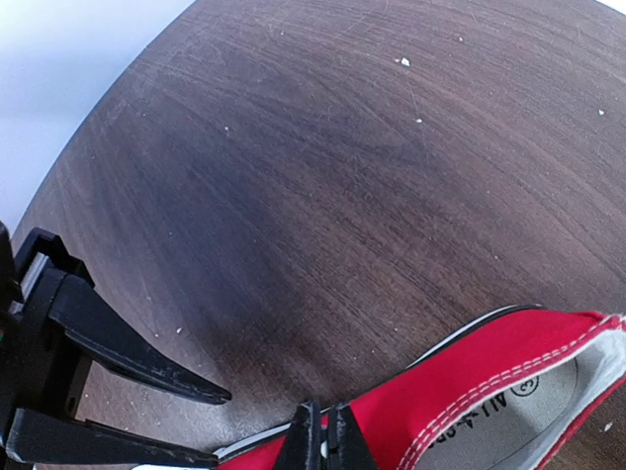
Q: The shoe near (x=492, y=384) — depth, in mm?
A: 82 mm
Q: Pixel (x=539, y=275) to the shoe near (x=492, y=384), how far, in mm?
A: 83 mm
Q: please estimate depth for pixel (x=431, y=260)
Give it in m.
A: 0.161 m
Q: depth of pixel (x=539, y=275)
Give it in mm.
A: 137 mm
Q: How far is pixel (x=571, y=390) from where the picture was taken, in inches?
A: 3.7 in
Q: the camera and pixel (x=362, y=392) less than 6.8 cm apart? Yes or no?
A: no
